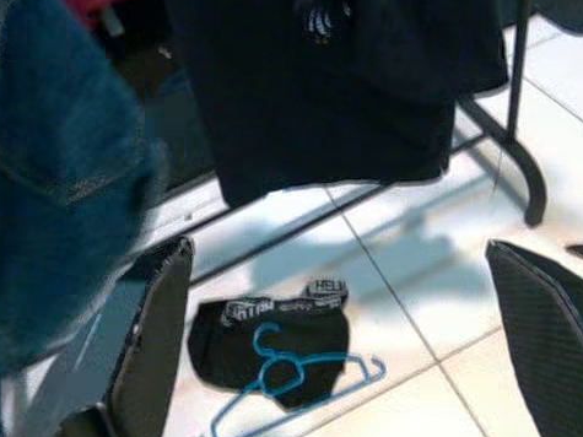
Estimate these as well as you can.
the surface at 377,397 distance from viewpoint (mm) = 818
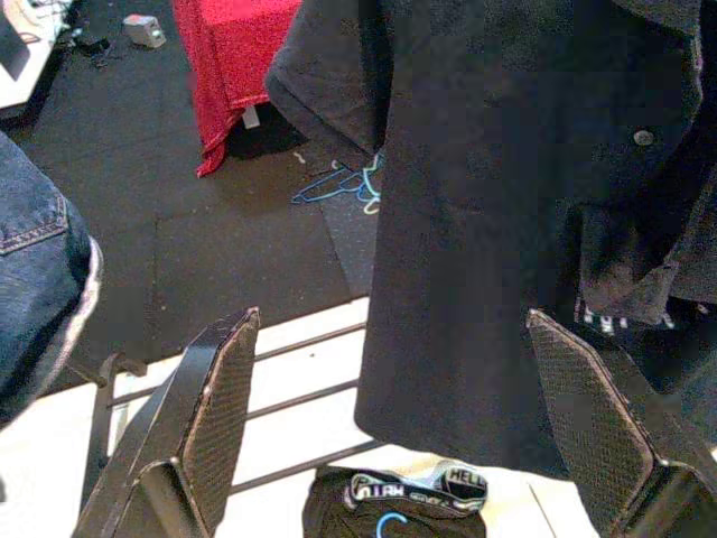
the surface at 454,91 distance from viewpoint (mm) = 287
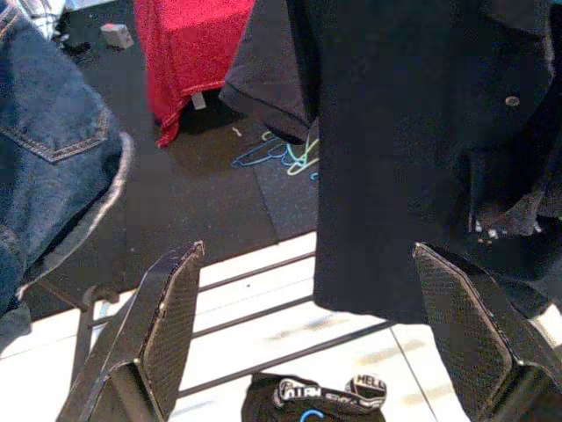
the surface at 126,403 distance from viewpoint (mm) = 67
